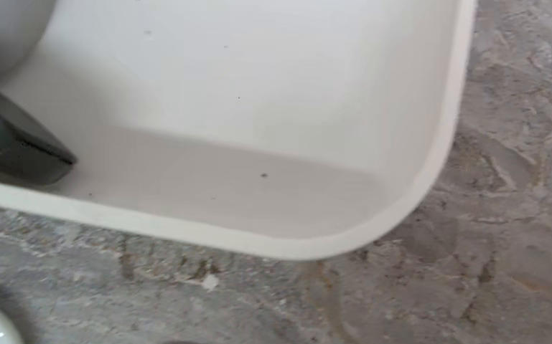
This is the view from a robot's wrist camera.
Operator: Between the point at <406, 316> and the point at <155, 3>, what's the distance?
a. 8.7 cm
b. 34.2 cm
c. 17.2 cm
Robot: c. 17.2 cm
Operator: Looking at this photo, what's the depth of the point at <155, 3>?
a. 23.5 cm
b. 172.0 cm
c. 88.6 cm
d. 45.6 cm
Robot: a. 23.5 cm
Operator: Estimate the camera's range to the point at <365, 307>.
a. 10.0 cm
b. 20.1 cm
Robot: b. 20.1 cm
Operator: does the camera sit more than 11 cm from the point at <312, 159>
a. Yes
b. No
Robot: a. Yes
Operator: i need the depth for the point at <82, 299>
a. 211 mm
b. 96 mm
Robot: a. 211 mm
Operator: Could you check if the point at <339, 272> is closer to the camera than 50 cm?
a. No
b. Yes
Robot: b. Yes
